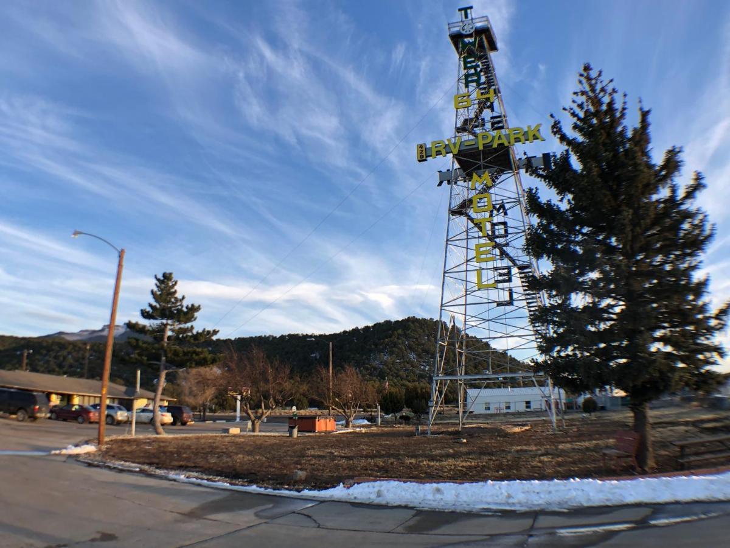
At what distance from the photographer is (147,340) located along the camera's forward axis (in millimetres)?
29047

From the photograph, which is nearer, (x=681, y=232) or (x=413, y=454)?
(x=681, y=232)

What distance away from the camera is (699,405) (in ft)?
120

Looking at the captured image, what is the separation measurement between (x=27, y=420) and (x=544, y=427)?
3327cm

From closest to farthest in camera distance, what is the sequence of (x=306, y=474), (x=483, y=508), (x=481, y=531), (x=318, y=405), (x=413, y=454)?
(x=481, y=531) → (x=483, y=508) → (x=306, y=474) → (x=413, y=454) → (x=318, y=405)

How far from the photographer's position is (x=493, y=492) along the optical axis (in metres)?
9.12

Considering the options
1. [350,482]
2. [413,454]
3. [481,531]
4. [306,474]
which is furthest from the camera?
[413,454]

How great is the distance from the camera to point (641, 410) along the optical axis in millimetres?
11914

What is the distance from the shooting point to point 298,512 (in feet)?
29.3

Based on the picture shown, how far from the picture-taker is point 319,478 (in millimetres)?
11883

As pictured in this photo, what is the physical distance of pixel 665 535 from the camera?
22.0 ft

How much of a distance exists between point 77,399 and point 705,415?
172 ft

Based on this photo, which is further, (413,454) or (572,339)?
(413,454)

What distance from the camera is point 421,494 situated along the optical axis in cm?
941

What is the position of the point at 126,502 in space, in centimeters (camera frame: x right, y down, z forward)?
(-452, 433, 960)

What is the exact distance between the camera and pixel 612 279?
38.2 ft

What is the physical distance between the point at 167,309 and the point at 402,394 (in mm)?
33712

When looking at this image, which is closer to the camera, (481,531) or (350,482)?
(481,531)

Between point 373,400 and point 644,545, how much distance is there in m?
41.6

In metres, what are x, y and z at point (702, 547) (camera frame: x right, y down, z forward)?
(4.05, 3.28, 6.07)

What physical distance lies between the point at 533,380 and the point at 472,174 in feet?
41.1

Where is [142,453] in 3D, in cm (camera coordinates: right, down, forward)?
(-761, 612, 1727)

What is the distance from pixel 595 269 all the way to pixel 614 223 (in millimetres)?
1292
